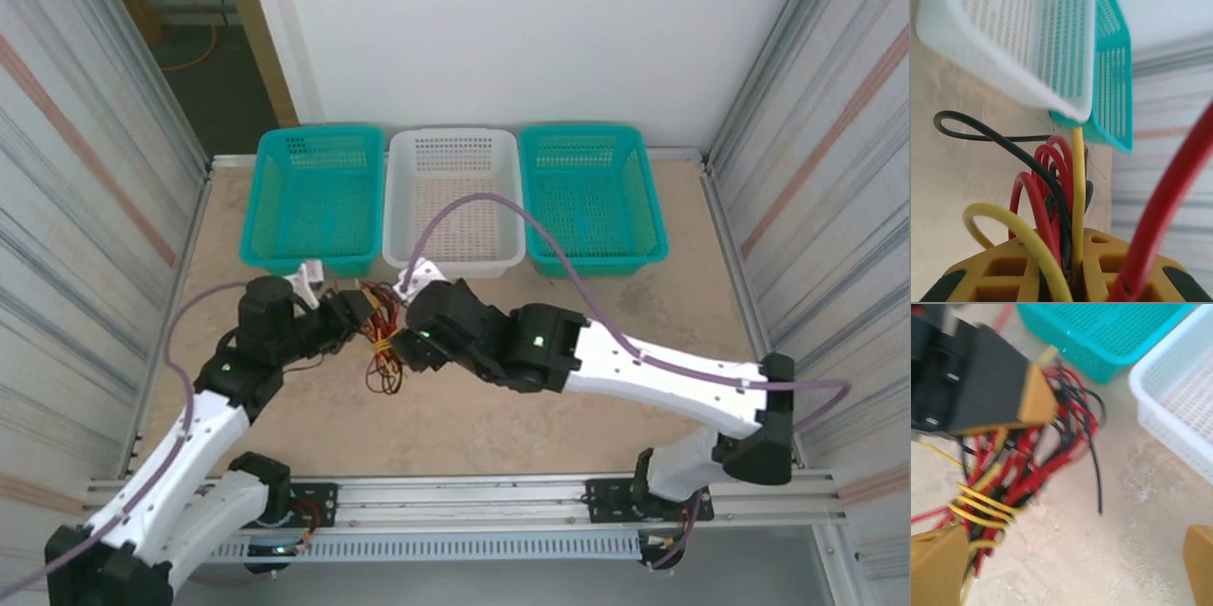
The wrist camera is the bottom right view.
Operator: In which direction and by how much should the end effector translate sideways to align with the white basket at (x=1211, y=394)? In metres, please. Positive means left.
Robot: -0.231
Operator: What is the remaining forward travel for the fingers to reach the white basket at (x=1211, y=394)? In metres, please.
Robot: 0.378
